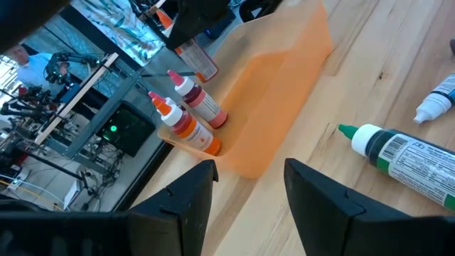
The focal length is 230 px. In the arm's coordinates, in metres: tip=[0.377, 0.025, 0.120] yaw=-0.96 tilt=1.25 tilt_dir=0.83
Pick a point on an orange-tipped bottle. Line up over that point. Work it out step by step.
Orange-tipped bottle: pixel (192, 131)
Going straight down, the gripper lands at: (331, 255)
Gap right in the image ≈ -0.117 m
Gap up in the image ≈ 0.161 m
Image right, in the arm's axes = (cos(yaw), sin(yaw)) = (cos(-0.96), sin(-0.96)) = (0.574, -0.819)
Image up, in the arm's axes = (-sin(yaw), cos(yaw)) = (0.819, 0.574)
Move = gap right × image right + gap up × image up = -0.117 × (0.574, -0.819) + 0.161 × (0.819, 0.574) = (0.065, 0.188) m
Goal = tip + move = (0.377, 0.025) + (0.065, 0.188) = (0.442, 0.213) m
Length of the move = √(0.065² + 0.188²) = 0.199 m
Lined up to begin with (within 0.02 m)? 0.199 ≥ 0.02, so no
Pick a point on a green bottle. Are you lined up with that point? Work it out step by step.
Green bottle: pixel (414, 161)
Going straight down, the gripper lands at: (331, 255)
Gap right in the image ≈ 0.079 m
Gap up in the image ≈ 0.033 m
Image right, in the arm's axes = (cos(yaw), sin(yaw)) = (cos(-0.96), sin(-0.96)) = (0.574, -0.819)
Image up, in the arm's axes = (-sin(yaw), cos(yaw)) = (0.819, 0.574)
Move = gap right × image right + gap up × image up = 0.079 × (0.574, -0.819) + 0.033 × (0.819, 0.574) = (0.072, -0.046) m
Goal = tip + move = (0.377, 0.025) + (0.072, -0.046) = (0.449, -0.021) m
Length of the move = √(0.072² + (-0.046)²) = 0.085 m
Lined up (within 0.02 m)? 0.085 ≥ 0.02, so no
